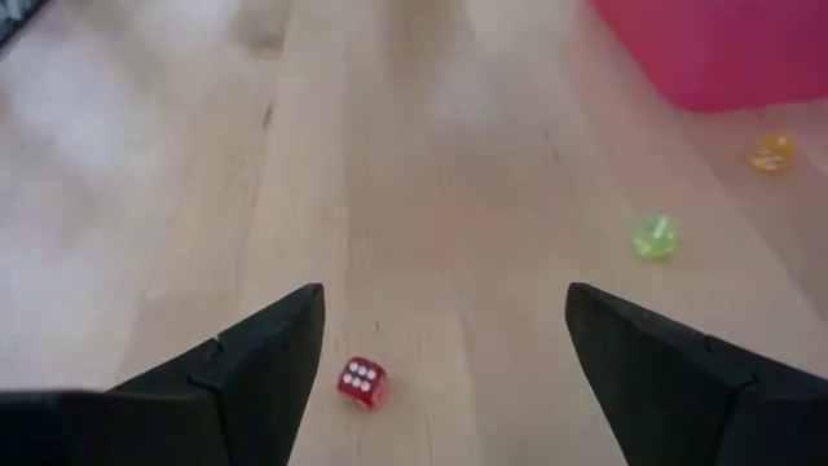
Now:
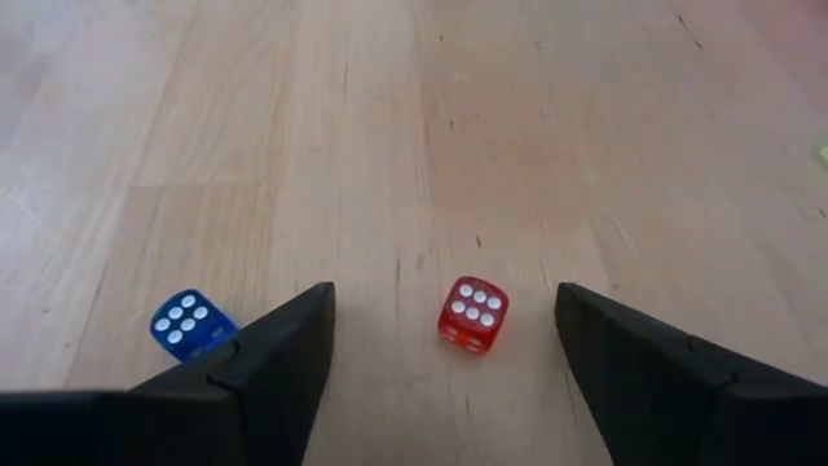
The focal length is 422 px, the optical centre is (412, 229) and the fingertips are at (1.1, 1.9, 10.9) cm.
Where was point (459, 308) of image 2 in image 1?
[348, 379]
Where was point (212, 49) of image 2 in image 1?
[204, 188]
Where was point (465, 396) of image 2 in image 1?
[358, 442]
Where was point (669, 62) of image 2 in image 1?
[532, 172]
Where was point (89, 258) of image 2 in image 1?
[117, 355]
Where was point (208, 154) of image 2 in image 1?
[197, 270]
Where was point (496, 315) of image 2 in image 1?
[372, 382]
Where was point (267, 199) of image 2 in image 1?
[235, 305]
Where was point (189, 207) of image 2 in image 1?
[182, 313]
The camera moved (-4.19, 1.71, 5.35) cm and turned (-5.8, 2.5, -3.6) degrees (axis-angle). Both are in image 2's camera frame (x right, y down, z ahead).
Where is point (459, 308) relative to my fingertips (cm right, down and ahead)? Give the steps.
In image 1: (348, 379)
Lens distortion: small
Corrected for the turn = (348, 379) rotated by (5.8, -2.5, 3.6) degrees = (323, 329)
Shift in x = 323 - 459 = -136 px
Pixels from centre = 323 - 412 = -89 px
Depth = (focal length · move right - pixels from centre · move ahead) / shift = (422 · (-4.19) - (-89) · 5.35) / (-136) = (-1768.18 - (-476.15)) / (-136) = -1292.03 / (-136) = 9.5 cm
Right of the camera = (x - centre x) · depth / focal length = (459 - 412) · 9.5 / 422 = 1.1 cm
Down from the camera = (y - centre y) · depth / focal length = (308 - 229) · 9.5 / 422 = 1.8 cm
Offset = (right, down, depth) - fingertips = (1.1, 1.8, 9.5) - (1.1, 1.9, 10.9) = (0.0, -0.1, -1.4) cm
Between the fingers? yes
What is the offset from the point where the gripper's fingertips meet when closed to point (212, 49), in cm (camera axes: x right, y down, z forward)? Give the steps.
In image 1: (204, 188)
Lens distortion: small
Corrected for the turn = (204, 188) rotated by (5.8, -2.5, 3.6) degrees = (181, 129)
Shift in y = 129 - 49 = 80 px
Pixels from centre = 129 - 229 = -100 px
Depth = (focal length · move down - pixels from centre · move ahead) / shift = (422 · 1.71 - (-100) · 5.35) / 80 = (721.62 - (-535)) / 80 = 1256.62 / 80 = 15.7 cm
Right of the camera = (x - centre x) · depth / focal length = (212 - 412) · 15.7 / 422 = -7.4 cm
Down from the camera = (y - centre y) · depth / focal length = (49 - 229) · 15.7 / 422 = -6.7 cm
Offset = (right, down, depth) - fingertips = (-7.4, -6.7, 15.7) - (1.1, 1.9, 10.9) = (-8.5, -8.6, 4.8) cm
Between the fingers? no
